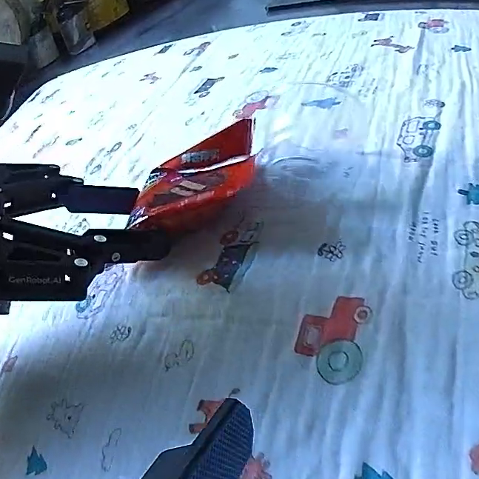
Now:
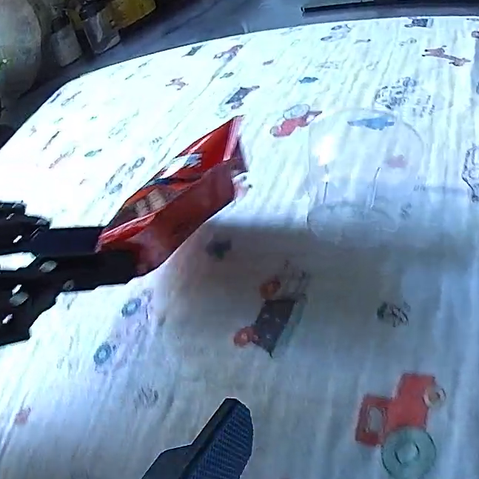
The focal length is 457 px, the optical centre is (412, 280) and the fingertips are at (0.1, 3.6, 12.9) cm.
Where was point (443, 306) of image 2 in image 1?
[373, 244]
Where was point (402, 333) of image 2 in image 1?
[337, 266]
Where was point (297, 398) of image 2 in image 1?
[248, 321]
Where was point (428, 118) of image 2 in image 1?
[371, 97]
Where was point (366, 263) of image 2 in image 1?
[310, 213]
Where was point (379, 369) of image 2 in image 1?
[316, 295]
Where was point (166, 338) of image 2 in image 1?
[140, 284]
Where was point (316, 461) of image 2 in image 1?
[261, 371]
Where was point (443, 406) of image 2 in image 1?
[369, 322]
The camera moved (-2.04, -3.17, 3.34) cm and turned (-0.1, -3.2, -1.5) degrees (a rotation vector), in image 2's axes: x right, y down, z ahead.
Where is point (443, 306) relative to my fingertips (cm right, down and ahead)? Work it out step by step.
Same point in image 1: (373, 244)
Lens distortion: small
With the camera's turn undone = (373, 244) rotated by (0.1, 3.2, 1.5) degrees = (400, 243)
Shift in y = 243 - 306 = -63 px
Pixels from centre = 243 - 280 = -37 px
Depth = (focal length · move down - pixels from centre · move ahead) / shift = (457 · (-3.17) - (-37) · 3.34) / (-63) = (-1448.69 - (-123.58)) / (-63) = -1325.11 / (-63) = 21.0 cm
Right of the camera = (x - centre x) · depth / focal length = (443 - 412) · 21.0 / 457 = 1.4 cm
Down from the camera = (y - centre y) · depth / focal length = (306 - 280) · 21.0 / 457 = 1.2 cm
From the fingertips = (right, down, depth) - fingertips = (1.4, 1.2, 21.0) - (0.1, 3.6, 12.9) = (1.3, -2.4, 8.1) cm
Between the fingers? no
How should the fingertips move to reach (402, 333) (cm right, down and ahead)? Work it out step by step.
Same point in image 1: (337, 266)
Lens distortion: small
With the camera's turn undone = (337, 266) rotated by (0.1, 3.2, 1.5) degrees = (363, 264)
Shift in y = 264 - 333 = -69 px
Pixels from centre = 264 - 280 = -16 px
Depth = (focal length · move down - pixels from centre · move ahead) / shift = (457 · (-3.17) - (-16) · 3.34) / (-69) = (-1448.69 - (-53.44)) / (-69) = -1395.25 / (-69) = 20.2 cm
Right of the camera = (x - centre x) · depth / focal length = (402 - 412) · 20.2 / 457 = -0.4 cm
Down from the camera = (y - centre y) · depth / focal length = (333 - 280) · 20.2 / 457 = 2.3 cm
From the fingertips = (right, down, depth) - fingertips = (-0.4, 2.3, 20.2) - (0.1, 3.6, 12.9) = (-0.5, -1.3, 7.3) cm
Between the fingers? no
